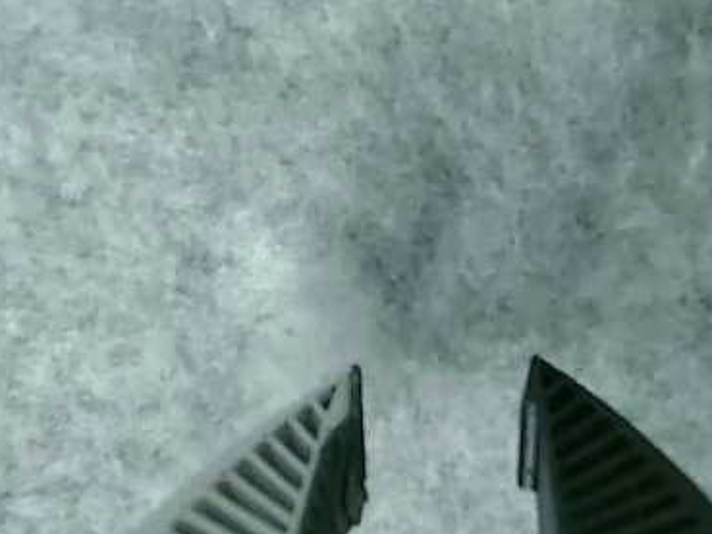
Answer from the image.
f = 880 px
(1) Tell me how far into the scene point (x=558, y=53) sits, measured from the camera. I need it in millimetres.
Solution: That's 110 millimetres.
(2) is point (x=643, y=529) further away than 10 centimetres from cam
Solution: no
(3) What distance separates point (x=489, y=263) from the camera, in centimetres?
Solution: Looks like 11.9 centimetres.
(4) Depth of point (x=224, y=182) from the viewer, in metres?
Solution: Approximately 0.116 metres.
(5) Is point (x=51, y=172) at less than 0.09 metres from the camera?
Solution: no
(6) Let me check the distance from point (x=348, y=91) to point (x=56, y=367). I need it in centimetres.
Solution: That's roughly 5.5 centimetres.
